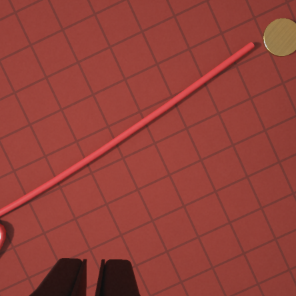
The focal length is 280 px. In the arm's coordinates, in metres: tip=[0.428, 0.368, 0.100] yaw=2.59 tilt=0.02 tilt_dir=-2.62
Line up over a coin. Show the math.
Coin: pixel (281, 37)
Going straight down, the gripper lands at: (106, 217)
Error right in the image: about 0.113 m
Error up in the image: about 0.121 m
Image right, in the arm's axes = (cos(yaw), sin(yaw)) = (cos(2.59), sin(2.59)) = (-0.852, 0.524)
Image up, in the arm's axes = (-sin(yaw), cos(yaw)) = (-0.524, -0.852)
Move = error right * image right + error up * image up = 0.113 * (-0.852, 0.524) + 0.121 * (-0.524, -0.852) = (-0.160, -0.044) m
Goal = tip + move = (0.428, 0.368) + (-0.160, -0.044) = (0.268, 0.324) m
Distance to move = sqrt((-0.160)^2 + (-0.044)^2) = 0.166 m
Lined up before moving (within 0.02 m)? 0.166 >= 0.02, so no
